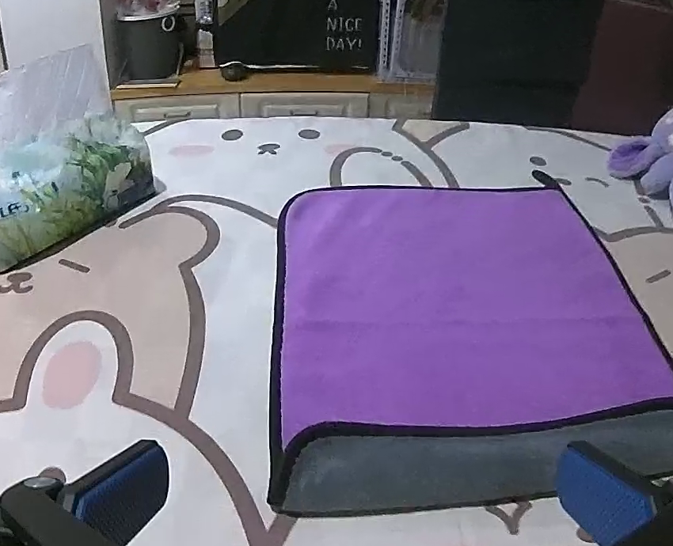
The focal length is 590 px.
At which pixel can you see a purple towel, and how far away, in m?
[460, 309], 0.434 m

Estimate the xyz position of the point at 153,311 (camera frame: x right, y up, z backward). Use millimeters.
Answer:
(-137, -28, -428)

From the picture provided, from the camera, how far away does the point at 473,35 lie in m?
1.19

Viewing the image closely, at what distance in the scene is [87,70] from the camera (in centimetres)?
48.9

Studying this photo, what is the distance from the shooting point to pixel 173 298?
1.443 feet

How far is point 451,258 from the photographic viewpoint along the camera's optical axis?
48.1 cm

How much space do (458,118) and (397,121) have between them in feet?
2.30

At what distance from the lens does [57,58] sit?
1.495 feet

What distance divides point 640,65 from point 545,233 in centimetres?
170.4

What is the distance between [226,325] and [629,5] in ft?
6.15

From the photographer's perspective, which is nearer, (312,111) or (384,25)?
(384,25)

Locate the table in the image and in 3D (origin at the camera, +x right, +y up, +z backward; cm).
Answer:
(112, 301), at (-17.4, -2.1, -43.5)

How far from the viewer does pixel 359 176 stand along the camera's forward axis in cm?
59.2

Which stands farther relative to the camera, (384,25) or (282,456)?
(384,25)

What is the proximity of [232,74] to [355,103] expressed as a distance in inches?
18.71

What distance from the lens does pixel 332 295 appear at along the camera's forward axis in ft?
1.44

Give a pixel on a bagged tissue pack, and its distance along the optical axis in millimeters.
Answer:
(48, 183), 453 millimeters

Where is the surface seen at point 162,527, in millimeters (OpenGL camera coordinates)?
(-97, -138, -293)

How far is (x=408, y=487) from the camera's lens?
1.005 ft

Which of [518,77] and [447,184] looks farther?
[518,77]

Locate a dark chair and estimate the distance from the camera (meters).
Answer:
(515, 56), 1.233 meters
